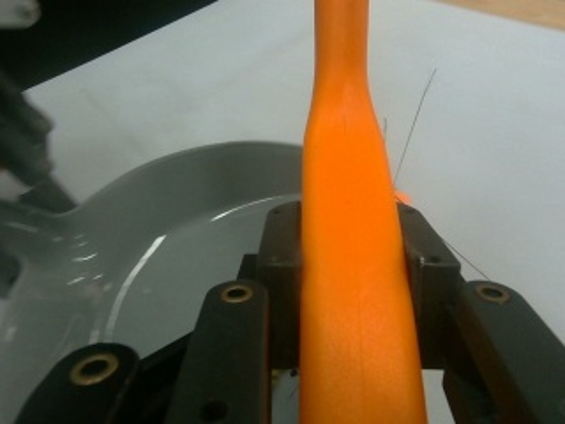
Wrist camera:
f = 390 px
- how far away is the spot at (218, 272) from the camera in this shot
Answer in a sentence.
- The spot at (218, 272) sits 19.9 cm from the camera.
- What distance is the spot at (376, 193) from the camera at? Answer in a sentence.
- The camera is separated from the spot at (376, 193) by 9.1 cm.
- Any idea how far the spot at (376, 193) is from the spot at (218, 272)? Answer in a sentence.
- A straight line from the spot at (376, 193) to the spot at (218, 272) would be 12.7 cm long.
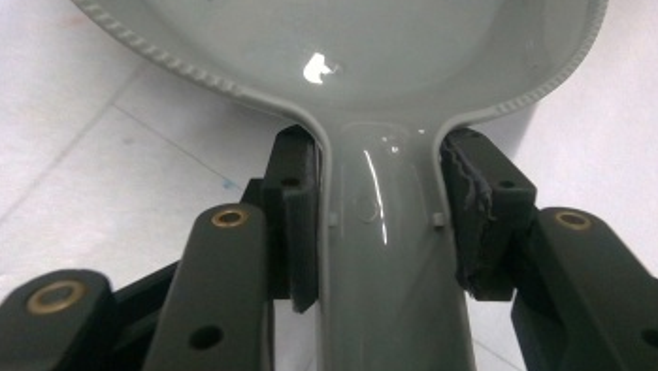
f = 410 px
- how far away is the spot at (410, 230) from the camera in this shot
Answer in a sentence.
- The spot at (410, 230) sits 8.9 cm from the camera.
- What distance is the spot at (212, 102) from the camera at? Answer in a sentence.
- The camera is separated from the spot at (212, 102) by 13.3 cm.
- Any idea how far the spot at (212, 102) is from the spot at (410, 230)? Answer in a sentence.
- A straight line from the spot at (212, 102) to the spot at (410, 230) would be 7.9 cm long.
